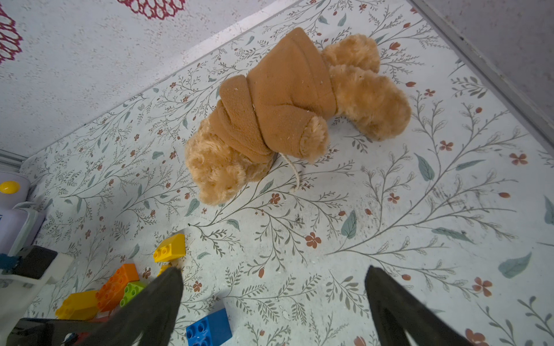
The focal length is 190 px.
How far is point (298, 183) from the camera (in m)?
0.275
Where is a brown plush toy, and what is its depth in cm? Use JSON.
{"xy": [275, 107], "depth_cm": 21.1}
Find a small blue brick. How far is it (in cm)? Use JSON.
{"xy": [208, 332], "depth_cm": 22.1}
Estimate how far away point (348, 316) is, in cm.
21.1
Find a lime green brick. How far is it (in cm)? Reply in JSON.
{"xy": [135, 285], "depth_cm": 30.1}
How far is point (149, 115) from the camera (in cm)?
47.6
